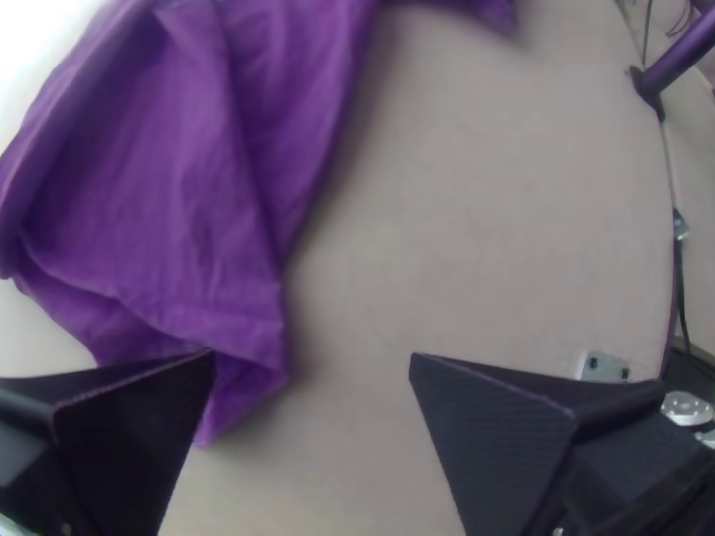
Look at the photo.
Operator: Taking depth into account, what's the distance between point (366, 106) and point (287, 161) (cm)?
Robot: 7 centimetres
Operator: Compare the depth of point (147, 308) and point (361, 32); which is closer to the camera?
Robot: Point (147, 308)
Operator: Estimate the distance between the camera and point (307, 352). I need it in cm.
Robot: 18 centimetres
Operator: Distance, point (307, 352) to point (407, 303) (cm)?
Robot: 6 centimetres
